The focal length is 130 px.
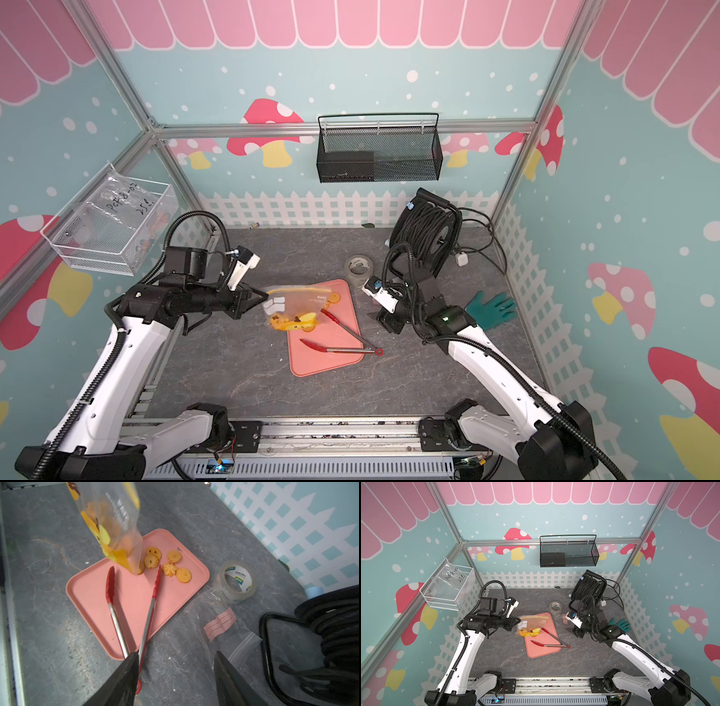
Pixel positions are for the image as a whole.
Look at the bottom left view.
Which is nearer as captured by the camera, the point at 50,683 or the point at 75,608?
the point at 50,683

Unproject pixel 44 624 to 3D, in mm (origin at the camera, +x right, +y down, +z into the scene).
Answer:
(-267, 65, 255)

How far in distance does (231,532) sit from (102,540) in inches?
16.87

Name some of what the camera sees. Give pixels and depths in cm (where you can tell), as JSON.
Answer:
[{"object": "pink tray", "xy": [93, 598], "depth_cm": 28.8}, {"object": "tape roll", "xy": [234, 581], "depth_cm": 37.2}, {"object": "small clear bag", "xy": [221, 624]}]

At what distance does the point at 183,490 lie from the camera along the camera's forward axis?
522mm

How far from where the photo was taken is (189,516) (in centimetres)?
46.0

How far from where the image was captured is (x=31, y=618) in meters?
0.256

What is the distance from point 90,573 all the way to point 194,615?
10.79 inches

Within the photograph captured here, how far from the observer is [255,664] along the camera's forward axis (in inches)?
11.33

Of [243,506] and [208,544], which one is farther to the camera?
[243,506]

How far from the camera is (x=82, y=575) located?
302 millimetres

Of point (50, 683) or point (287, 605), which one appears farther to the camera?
point (287, 605)

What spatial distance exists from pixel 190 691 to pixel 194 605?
0.557 ft

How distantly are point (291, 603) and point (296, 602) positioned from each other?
0.020 metres

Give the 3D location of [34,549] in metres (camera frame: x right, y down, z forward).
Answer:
(-0.361, -0.098, 0.318)

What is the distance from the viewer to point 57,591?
0.932 ft

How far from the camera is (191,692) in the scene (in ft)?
0.812

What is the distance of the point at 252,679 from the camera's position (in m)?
0.273
